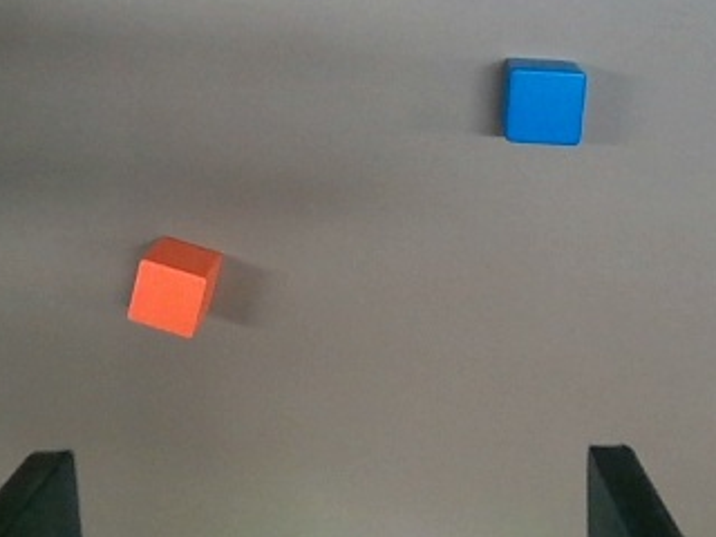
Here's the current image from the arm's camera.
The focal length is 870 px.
I'm trying to aim at the blue block — tell me the sideways and up/down shift. Right: 11.7 centimeters and up: 4.8 centimeters
Advance the TCP 50 centimeters along its approach direction: would it remain short of the blue block? Yes or no? No
